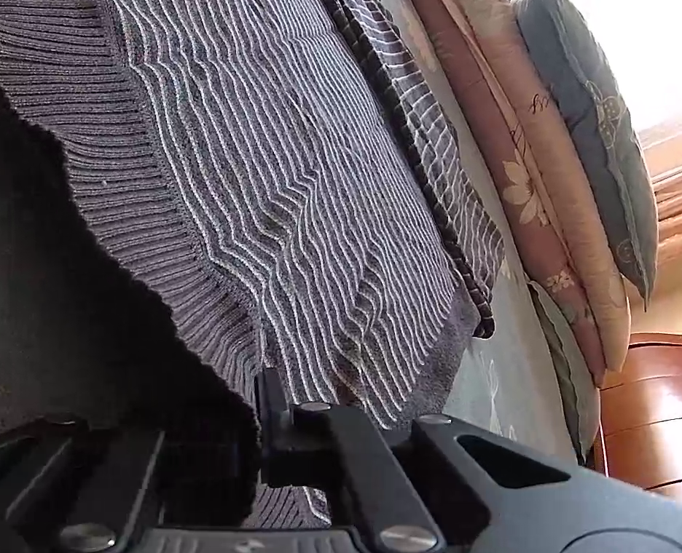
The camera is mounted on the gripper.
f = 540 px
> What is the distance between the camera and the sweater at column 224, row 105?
20.6cm
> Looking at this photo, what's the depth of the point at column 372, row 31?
49.7cm
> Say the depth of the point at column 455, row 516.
7.2cm
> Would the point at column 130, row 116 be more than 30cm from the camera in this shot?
no
